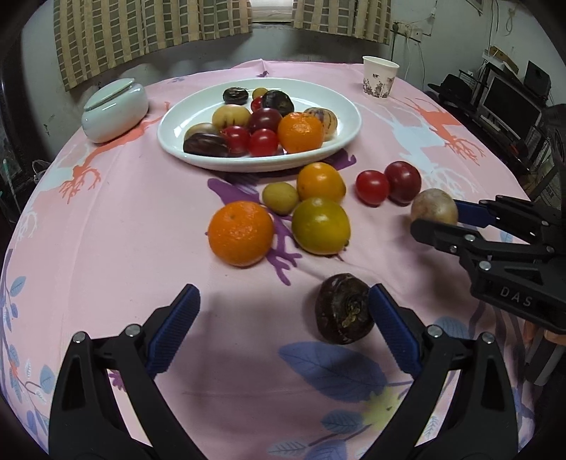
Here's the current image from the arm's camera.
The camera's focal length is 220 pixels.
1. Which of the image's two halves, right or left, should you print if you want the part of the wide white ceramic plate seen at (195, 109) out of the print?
right
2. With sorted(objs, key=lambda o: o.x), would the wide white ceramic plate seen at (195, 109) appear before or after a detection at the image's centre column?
before
